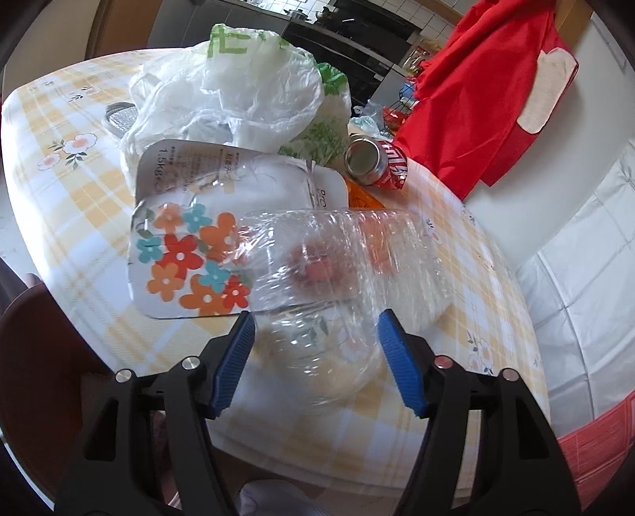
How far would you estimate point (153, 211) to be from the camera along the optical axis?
11.9 centimetres

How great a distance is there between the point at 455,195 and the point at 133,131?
0.626 metres

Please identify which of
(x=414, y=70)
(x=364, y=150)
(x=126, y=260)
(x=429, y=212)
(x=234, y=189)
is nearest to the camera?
(x=126, y=260)

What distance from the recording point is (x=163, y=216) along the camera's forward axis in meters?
0.122

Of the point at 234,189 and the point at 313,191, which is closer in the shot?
the point at 234,189

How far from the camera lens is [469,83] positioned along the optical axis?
350 mm

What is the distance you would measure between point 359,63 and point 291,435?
203.6 cm

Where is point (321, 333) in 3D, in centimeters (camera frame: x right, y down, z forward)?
(0.2, 4.6, 14.7)

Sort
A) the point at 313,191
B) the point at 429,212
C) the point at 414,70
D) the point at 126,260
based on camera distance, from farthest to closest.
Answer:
1. the point at 414,70
2. the point at 429,212
3. the point at 313,191
4. the point at 126,260

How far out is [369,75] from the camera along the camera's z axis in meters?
1.431

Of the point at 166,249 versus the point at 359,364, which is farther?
the point at 359,364

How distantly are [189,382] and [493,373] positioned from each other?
29.6cm

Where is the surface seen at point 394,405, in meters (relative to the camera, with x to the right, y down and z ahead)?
(0.051, 0.098, 0.136)

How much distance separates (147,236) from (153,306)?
40 mm

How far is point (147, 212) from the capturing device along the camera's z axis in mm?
117

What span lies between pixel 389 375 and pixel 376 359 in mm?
15

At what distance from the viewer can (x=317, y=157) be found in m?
0.219

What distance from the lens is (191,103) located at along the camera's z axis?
13.6 centimetres

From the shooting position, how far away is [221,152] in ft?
0.467

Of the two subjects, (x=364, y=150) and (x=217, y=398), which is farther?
(x=364, y=150)

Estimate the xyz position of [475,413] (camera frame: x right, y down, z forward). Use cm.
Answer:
(14.7, 14.6, 15.8)

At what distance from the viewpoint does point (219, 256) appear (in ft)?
0.433

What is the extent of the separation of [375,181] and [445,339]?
19.3 cm
